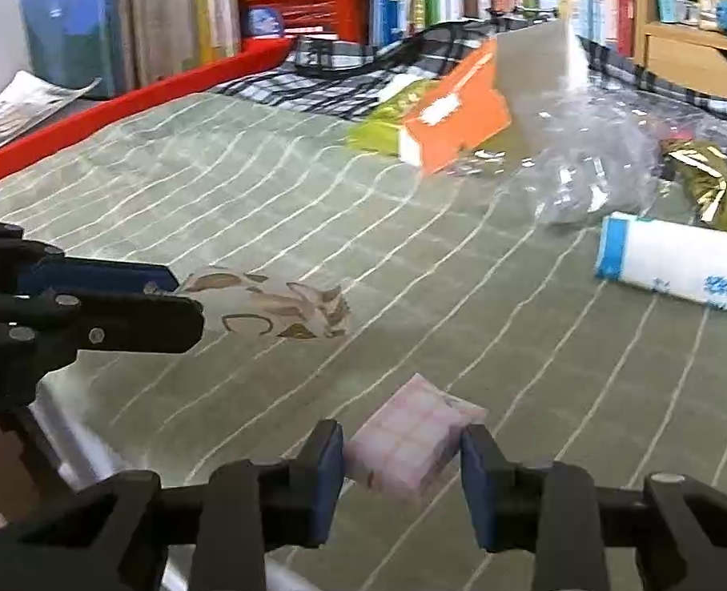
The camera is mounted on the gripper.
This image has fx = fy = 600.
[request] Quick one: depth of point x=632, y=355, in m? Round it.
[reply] 0.26
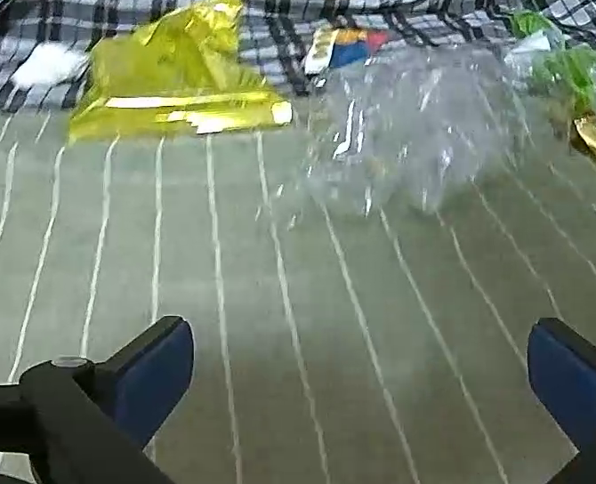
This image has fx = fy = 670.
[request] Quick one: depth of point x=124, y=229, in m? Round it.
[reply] 0.35
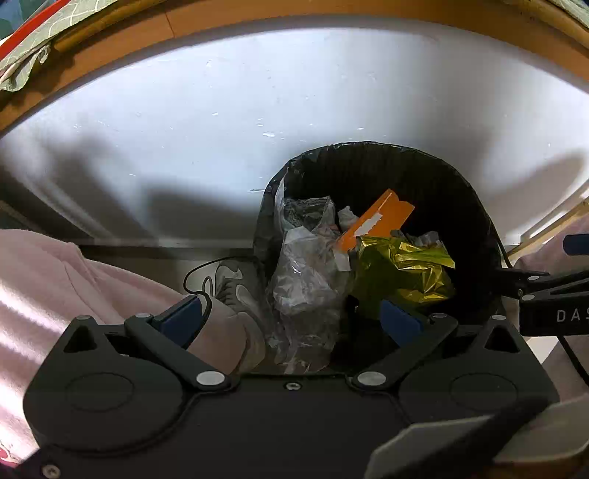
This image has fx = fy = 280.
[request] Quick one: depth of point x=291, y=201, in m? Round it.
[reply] 0.33
